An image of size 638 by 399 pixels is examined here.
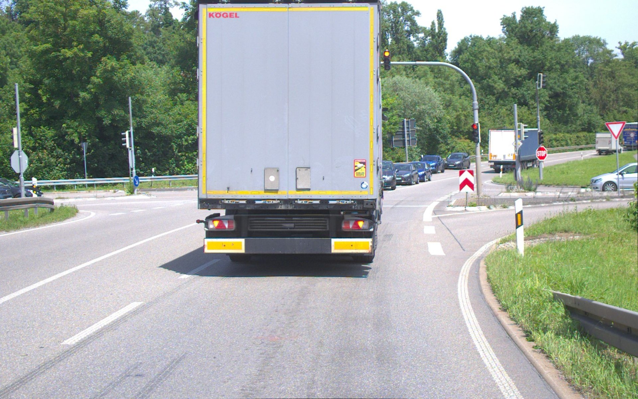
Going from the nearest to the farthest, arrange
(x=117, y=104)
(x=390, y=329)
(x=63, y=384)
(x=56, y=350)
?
(x=63, y=384) → (x=56, y=350) → (x=390, y=329) → (x=117, y=104)

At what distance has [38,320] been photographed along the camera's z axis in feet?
39.3

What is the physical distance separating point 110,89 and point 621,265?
60190mm

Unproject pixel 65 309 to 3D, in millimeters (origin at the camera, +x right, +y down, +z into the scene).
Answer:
(-2814, 1271, 12750)

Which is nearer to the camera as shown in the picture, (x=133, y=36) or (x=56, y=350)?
(x=56, y=350)

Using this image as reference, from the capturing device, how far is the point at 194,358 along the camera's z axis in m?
9.45

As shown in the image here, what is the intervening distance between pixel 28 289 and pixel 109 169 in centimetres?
6385

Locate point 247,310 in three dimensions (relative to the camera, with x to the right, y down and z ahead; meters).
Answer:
(-0.77, 1.27, 12.66)

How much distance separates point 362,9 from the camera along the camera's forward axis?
15.6 metres

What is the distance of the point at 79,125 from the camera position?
7497 centimetres

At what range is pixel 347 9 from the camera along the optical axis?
15.6 metres

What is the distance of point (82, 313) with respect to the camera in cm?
1239

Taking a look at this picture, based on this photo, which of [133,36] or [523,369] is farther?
[133,36]

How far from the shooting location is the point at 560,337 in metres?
9.56

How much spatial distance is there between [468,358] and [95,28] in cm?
6682

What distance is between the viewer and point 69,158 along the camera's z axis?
246ft

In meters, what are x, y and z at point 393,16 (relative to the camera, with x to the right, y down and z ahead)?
(1.03, -2.39, 15.31)

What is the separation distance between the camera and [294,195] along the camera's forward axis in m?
15.7

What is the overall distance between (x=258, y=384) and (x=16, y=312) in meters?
5.08

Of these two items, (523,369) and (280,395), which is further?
(523,369)

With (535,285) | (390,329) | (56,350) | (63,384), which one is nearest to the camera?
(63,384)

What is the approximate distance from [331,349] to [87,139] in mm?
66561

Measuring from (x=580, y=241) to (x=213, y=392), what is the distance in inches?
545
